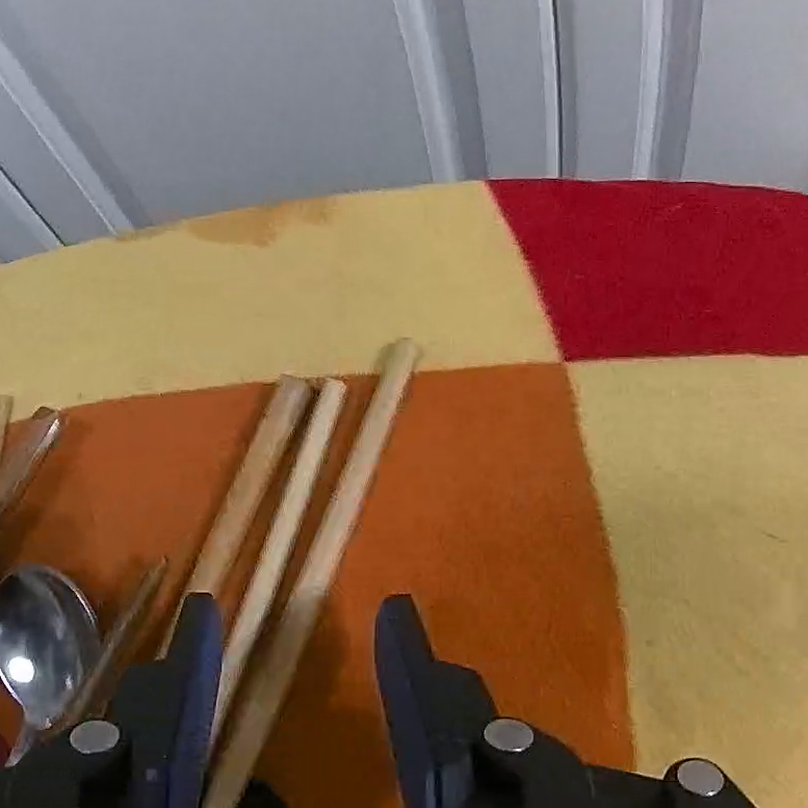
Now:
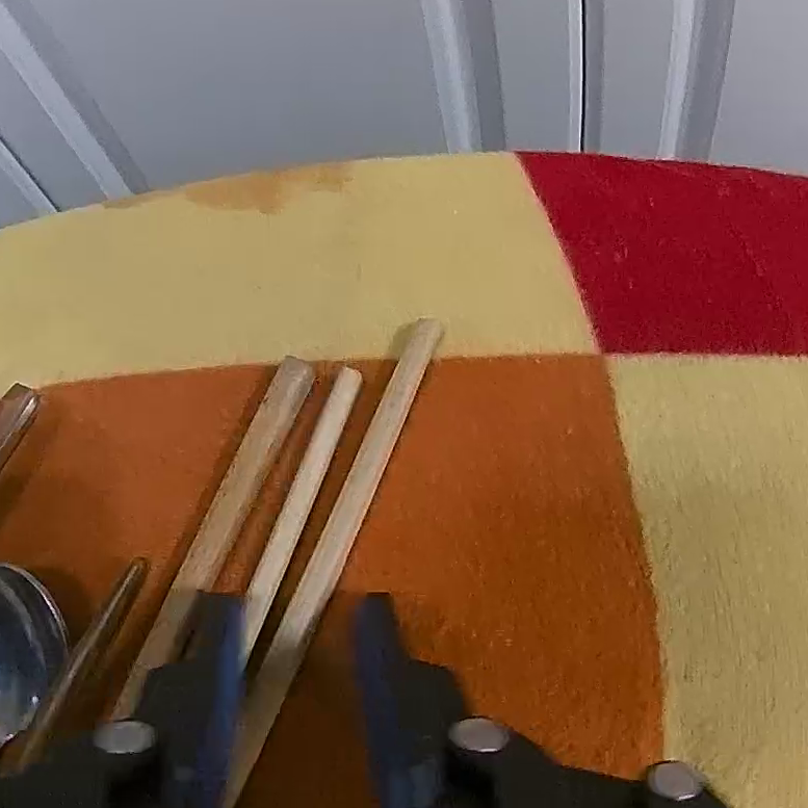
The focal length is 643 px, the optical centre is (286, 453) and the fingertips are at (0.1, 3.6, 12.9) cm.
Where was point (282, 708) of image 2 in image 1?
[286, 696]
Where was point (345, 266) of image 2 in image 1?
[333, 292]
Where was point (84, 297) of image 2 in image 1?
[99, 326]
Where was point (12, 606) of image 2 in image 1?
[49, 605]
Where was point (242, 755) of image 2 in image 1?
[252, 736]
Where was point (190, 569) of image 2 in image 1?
[203, 571]
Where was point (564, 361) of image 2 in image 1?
[529, 370]
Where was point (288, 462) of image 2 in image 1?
[285, 470]
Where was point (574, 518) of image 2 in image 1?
[541, 511]
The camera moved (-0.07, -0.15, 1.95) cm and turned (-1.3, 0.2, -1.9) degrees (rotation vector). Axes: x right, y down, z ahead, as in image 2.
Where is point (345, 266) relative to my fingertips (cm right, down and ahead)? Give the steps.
In image 1: (333, 292)
Lens distortion: too large to triangulate
Depth: about 16.3 cm
Right of the camera: about 1.5 cm
Down from the camera: about -4.9 cm
From the fingertips = (right, down, depth) - fingertips = (1.5, -4.9, 16.3) - (0.1, 3.6, 12.9) = (1.4, -8.5, 3.4) cm
Is that point where the fingertips would close? no
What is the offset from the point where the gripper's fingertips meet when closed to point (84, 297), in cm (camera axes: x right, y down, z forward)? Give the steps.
In image 1: (99, 326)
Lens distortion: too large to triangulate
Depth: about 19.0 cm
Right of the camera: about -6.3 cm
Down from the camera: about -4.9 cm
From the fingertips = (right, down, depth) - fingertips = (-6.3, -4.9, 19.0) - (0.1, 3.6, 12.9) = (-6.4, -8.5, 6.1) cm
Is that point where the fingertips would close? no
